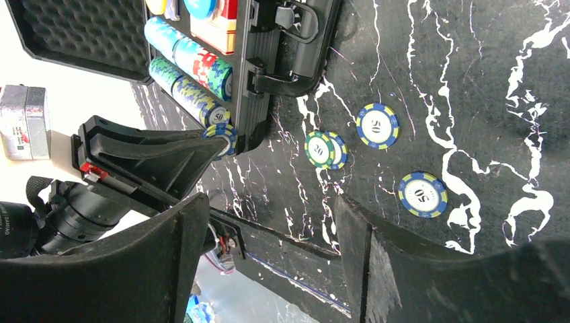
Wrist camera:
(1) To get my fingers lined up with the green chip at (319, 148), which way and how far do I move sideways? (in centimetres)
Solution: Right 4.5 centimeters.
(2) How far left/right must the TCP travel to sit in line with the blue disc at (422, 192)? (in centimetres)
Solution: Right 12.0 centimeters.
